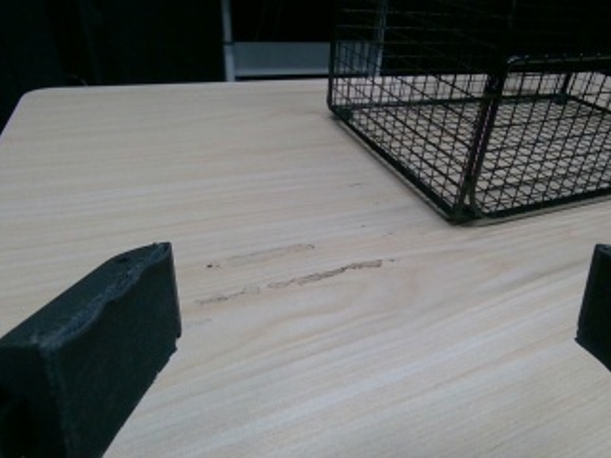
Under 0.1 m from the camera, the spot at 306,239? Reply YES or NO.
NO

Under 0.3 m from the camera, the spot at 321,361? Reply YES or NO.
YES

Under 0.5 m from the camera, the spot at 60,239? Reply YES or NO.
YES

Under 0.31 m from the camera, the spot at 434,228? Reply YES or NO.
YES

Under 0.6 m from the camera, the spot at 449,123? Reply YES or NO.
YES

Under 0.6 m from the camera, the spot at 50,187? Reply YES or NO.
YES

